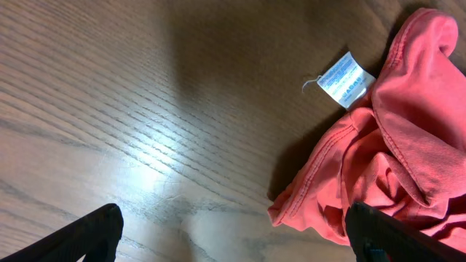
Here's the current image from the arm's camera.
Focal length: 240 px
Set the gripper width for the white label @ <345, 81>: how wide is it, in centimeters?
About 3.2 cm across.
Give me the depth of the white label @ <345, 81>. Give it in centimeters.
That's 18.8 cm.
